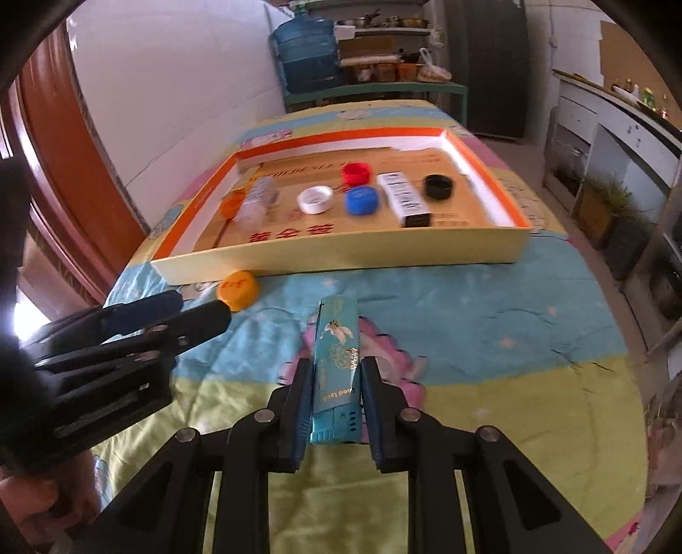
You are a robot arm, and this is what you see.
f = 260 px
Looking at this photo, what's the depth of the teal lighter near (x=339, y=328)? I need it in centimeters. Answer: 13.2 centimeters.
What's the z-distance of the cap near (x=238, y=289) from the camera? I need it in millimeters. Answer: 172 millimeters.
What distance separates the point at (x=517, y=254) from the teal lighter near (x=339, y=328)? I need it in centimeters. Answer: 14.0 centimeters.
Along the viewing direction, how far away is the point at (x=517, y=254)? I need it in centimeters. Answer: 15.7 centimeters.
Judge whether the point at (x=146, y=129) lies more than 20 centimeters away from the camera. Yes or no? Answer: Yes.
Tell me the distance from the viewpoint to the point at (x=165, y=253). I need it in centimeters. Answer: 19.8 centimeters.
